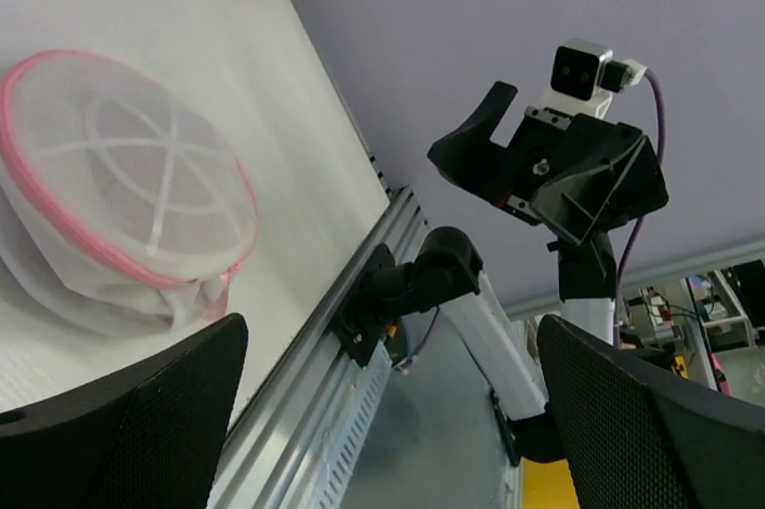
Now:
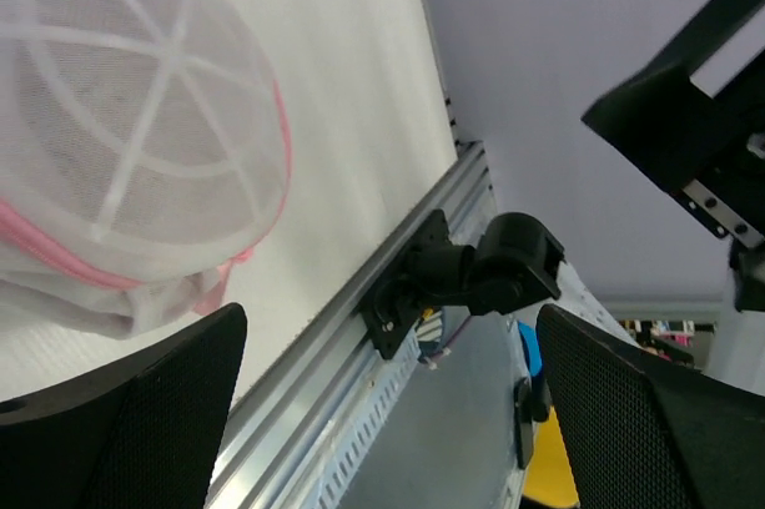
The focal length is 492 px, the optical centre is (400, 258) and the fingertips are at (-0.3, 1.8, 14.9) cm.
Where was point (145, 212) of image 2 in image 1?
[175, 237]
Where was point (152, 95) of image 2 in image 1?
[167, 168]
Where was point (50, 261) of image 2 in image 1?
[127, 269]
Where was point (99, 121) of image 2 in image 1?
[141, 187]
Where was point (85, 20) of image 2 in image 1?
[123, 132]
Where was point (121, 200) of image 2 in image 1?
[161, 230]
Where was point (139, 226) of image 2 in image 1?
[173, 245]
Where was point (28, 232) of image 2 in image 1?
[113, 253]
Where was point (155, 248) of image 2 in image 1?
[184, 258]
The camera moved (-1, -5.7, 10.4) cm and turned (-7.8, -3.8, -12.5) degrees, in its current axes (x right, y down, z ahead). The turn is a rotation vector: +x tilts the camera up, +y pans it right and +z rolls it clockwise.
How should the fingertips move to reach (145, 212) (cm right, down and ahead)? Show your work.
In image 1: (175, 237)
Lens distortion: small
Without the rotation = (175, 237) rotated by (7.8, 3.8, 12.5) degrees = (226, 126)
Parallax in y = 126 − 212 = -86 px
Pixels from centre = 126 − 258 = -132 px
Depth = (focal length × move down − pixels from centre × move ahead) / parallax = (492 × (-5.7) − (-132) × 10.4) / (-86) = (-2804.4 − (-1372.8)) / (-86) = -1431.6 / (-86) = 16.6 cm
Right of the camera = (x − centre x) × depth / focal length = (145 − 400) × 16.6 / 492 = -8.6 cm
Down from the camera = (y − centre y) × depth / focal length = (212 − 258) × 16.6 / 492 = -1.6 cm
From the fingertips = (right, down, depth) − fingertips = (-8.6, -1.6, 16.6) − (-0.3, 1.8, 14.9) = (-8.3, -3.4, 1.7) cm
Between the fingers? no
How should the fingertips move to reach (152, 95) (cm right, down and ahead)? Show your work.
In image 1: (167, 168)
Lens distortion: small
Without the rotation = (167, 168) rotated by (7.8, 3.8, 12.5) degrees = (229, 54)
Parallax in x = 229 − 152 = 77 px
Pixels from centre = 229 − 400 = -171 px
Depth = (focal length × move right − pixels from centre × move ahead) / parallax = (492 × (-1) − (-171) × 10.4) / 77 = (-492 − (-1778.4)) / 77 = 1286.4 / 77 = 16.7 cm
Right of the camera = (x − centre x) × depth / focal length = (152 − 400) × 16.7 / 492 = -8.4 cm
Down from the camera = (y − centre y) × depth / focal length = (95 − 258) × 16.7 / 492 = -5.5 cm
From the fingertips = (right, down, depth) − fingertips = (-8.4, -5.5, 16.7) − (-0.3, 1.8, 14.9) = (-8.1, -7.3, 1.8) cm
Between the fingers? no
